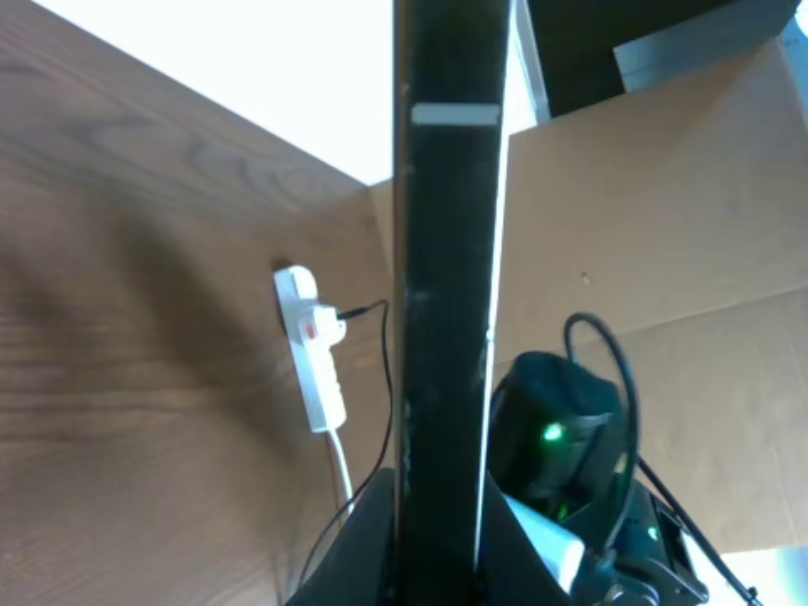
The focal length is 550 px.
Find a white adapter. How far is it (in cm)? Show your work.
Location: (315, 327)
Opposite edges: (300, 266), (339, 424)
Size in the image = √((339 − 300)² + (424 − 266)²) = 163 px
Real size ≈ 20.4 cm
Depth = focal length × real size ÷ size in the image = 550 × 20.4 ÷ 163 = 68.8 cm
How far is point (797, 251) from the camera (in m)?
0.878
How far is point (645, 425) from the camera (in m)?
0.946
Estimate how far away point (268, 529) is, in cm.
54.0
